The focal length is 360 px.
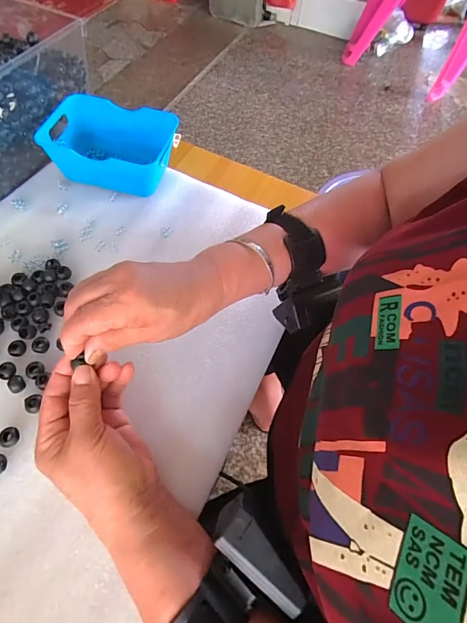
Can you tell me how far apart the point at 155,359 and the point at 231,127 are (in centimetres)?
119.3

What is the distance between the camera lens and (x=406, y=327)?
19.6 centimetres

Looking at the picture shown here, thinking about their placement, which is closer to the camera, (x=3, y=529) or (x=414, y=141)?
(x=3, y=529)

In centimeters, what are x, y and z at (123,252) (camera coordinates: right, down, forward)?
(-12.9, -7.1, 41.0)

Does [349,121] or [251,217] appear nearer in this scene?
[251,217]

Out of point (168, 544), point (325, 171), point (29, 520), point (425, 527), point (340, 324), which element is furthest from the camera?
point (325, 171)

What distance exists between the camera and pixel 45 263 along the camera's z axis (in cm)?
38.7

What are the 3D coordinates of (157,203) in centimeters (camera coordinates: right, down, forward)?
(-9.8, -14.1, 44.7)

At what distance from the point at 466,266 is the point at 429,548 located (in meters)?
0.12

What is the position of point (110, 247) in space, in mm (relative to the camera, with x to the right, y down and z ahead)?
(-145, -77, 409)

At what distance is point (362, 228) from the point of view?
0.33 m

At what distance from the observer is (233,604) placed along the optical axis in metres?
0.26

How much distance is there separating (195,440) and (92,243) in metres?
0.24

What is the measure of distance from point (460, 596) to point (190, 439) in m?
0.23

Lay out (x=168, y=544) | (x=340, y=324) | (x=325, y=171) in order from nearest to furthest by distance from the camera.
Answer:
(x=340, y=324) → (x=168, y=544) → (x=325, y=171)

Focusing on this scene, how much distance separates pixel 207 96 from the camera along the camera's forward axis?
4.486ft

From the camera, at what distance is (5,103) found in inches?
14.25

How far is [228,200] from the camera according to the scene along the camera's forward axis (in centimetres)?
45.8

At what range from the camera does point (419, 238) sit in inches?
8.40

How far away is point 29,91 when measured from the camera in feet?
1.29

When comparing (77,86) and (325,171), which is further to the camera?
(325,171)

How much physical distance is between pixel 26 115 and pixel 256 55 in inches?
59.31

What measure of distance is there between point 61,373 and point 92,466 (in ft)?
0.25
